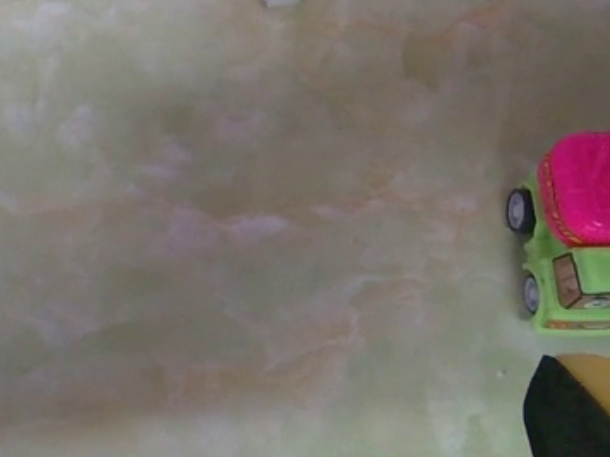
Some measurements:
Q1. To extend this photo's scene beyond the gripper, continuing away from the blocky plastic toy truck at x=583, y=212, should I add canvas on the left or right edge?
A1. left

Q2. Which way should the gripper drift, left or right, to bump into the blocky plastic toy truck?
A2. right

